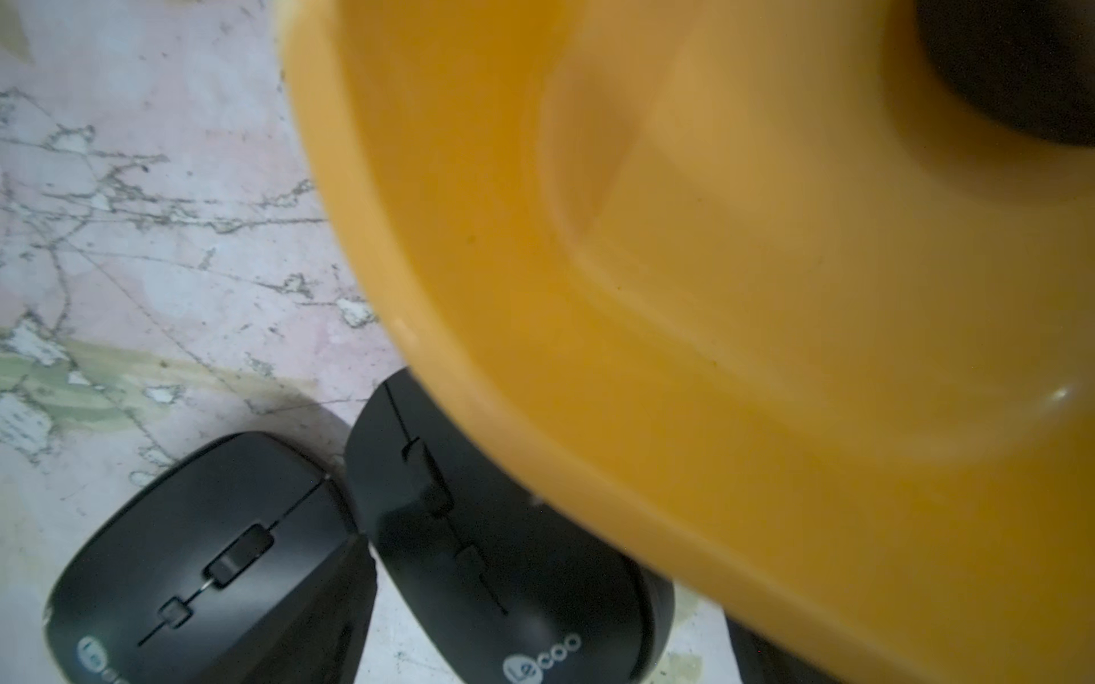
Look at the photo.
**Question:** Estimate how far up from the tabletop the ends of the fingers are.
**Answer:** 0.8 inches

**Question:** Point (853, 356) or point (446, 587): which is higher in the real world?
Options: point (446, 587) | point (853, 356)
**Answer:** point (446, 587)

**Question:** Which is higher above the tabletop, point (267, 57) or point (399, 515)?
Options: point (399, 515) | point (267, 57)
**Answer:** point (399, 515)

